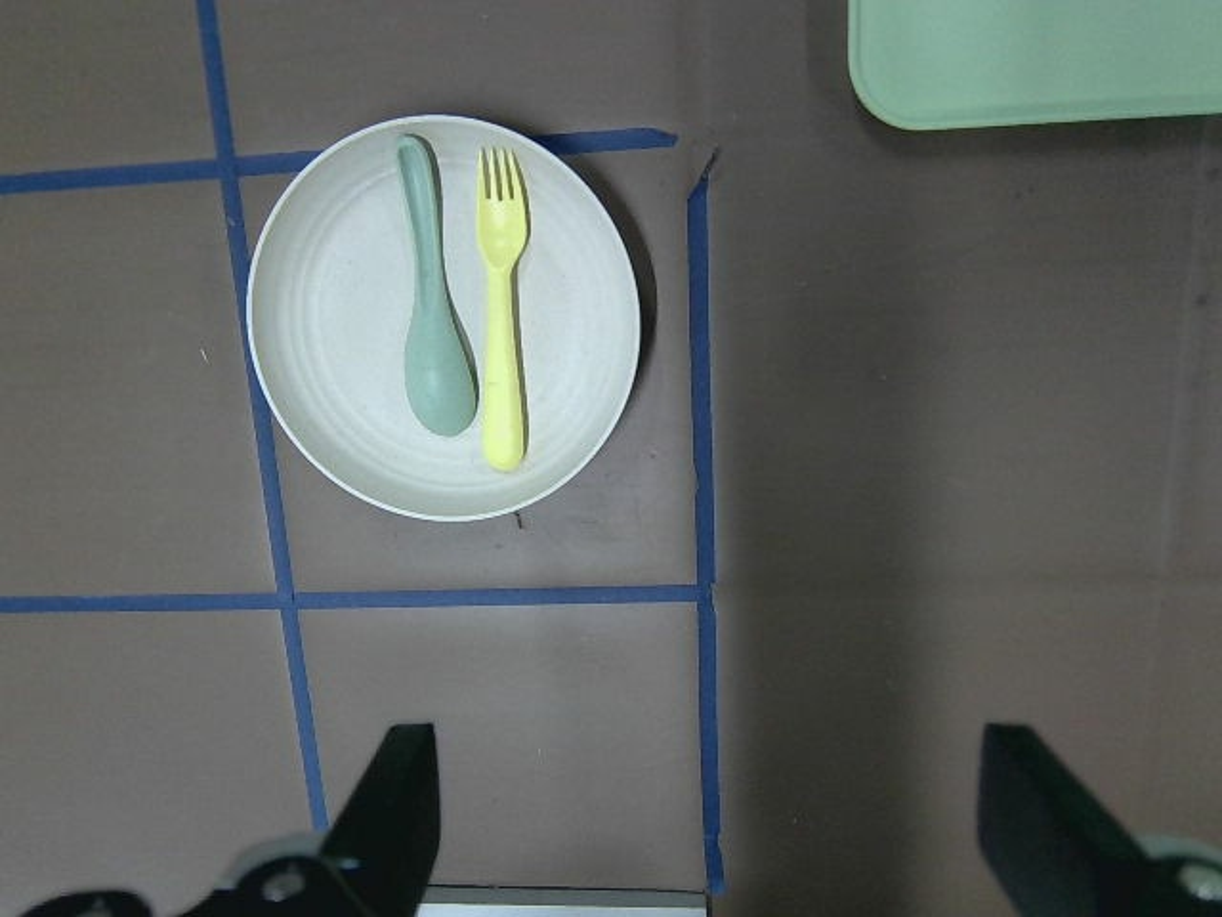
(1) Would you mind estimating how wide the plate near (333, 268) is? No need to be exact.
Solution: 199 mm
